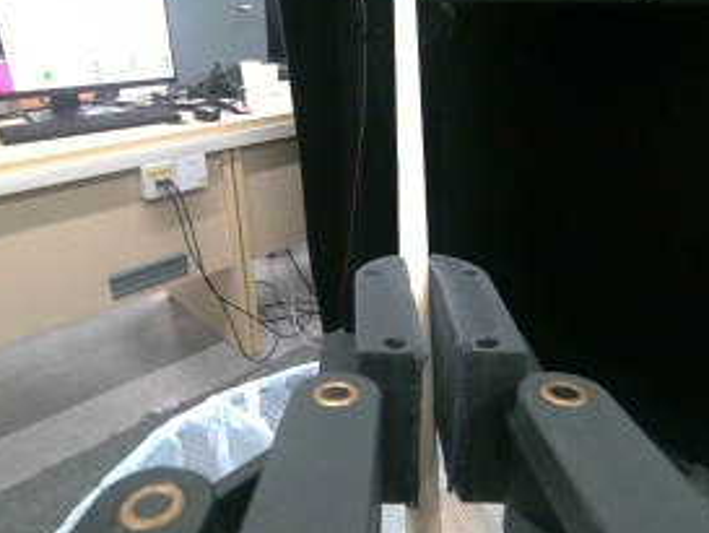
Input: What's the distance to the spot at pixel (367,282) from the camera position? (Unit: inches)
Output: 4.0
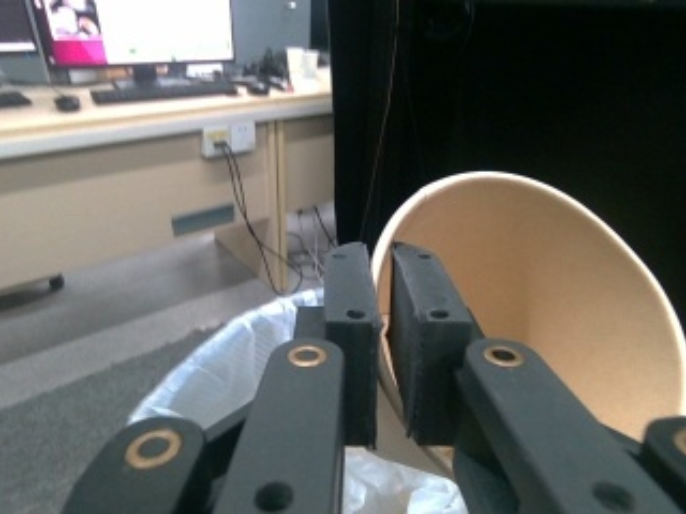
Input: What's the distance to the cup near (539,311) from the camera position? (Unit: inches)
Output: 7.3
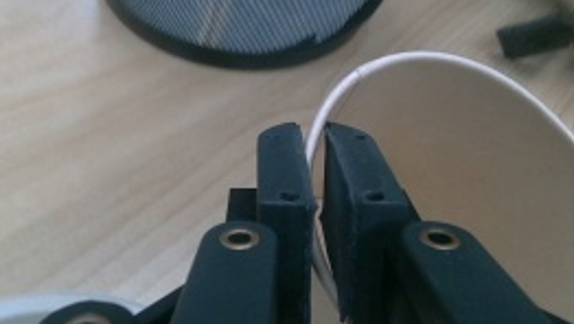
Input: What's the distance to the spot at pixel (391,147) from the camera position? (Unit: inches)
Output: 7.2
